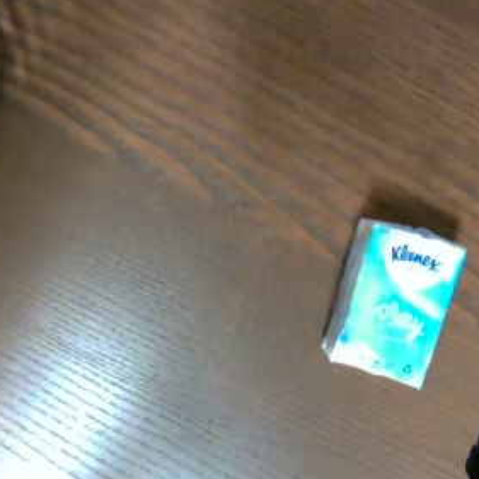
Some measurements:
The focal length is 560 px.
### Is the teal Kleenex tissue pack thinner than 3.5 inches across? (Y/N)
Y

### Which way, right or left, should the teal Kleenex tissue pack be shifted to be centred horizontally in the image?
left

